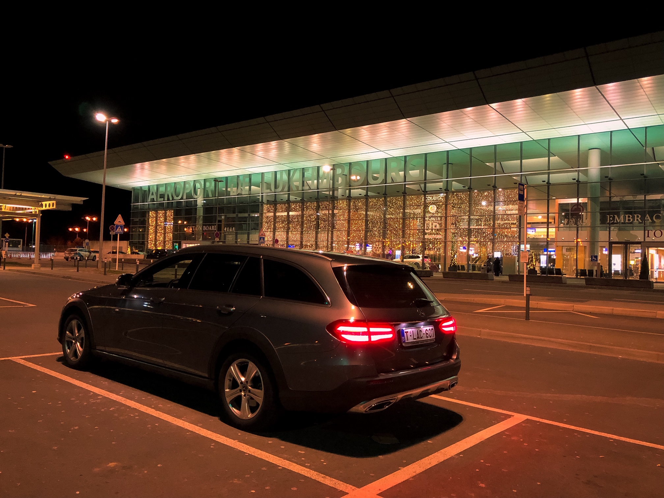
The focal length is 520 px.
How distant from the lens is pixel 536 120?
30812 mm

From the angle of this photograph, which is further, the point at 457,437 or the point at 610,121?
the point at 610,121

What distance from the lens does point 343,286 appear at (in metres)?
4.32

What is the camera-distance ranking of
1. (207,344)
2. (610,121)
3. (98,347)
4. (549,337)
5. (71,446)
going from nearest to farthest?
(71,446) < (207,344) < (98,347) < (549,337) < (610,121)

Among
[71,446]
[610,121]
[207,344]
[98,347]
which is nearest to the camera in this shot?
[71,446]

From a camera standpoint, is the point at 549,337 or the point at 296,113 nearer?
the point at 549,337

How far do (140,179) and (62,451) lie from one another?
2190 inches

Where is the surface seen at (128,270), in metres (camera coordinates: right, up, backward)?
(-13.79, -1.44, -35.28)

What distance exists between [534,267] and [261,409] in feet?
114

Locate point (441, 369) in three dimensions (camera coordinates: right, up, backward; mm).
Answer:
(977, -1075, -4648)

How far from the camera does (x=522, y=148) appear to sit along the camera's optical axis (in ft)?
119

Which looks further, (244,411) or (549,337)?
(549,337)

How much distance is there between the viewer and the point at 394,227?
41688mm

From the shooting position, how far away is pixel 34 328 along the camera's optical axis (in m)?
9.58

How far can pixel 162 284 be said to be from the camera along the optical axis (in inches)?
226

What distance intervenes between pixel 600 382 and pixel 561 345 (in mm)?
2640

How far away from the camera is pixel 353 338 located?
13.3 ft

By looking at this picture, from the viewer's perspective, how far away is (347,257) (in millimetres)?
4773

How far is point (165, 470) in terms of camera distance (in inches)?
143

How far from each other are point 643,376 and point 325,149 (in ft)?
111

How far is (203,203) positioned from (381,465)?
52.3 meters

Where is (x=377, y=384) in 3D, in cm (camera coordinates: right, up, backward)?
(36, -105, -405)

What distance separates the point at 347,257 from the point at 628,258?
34277 millimetres
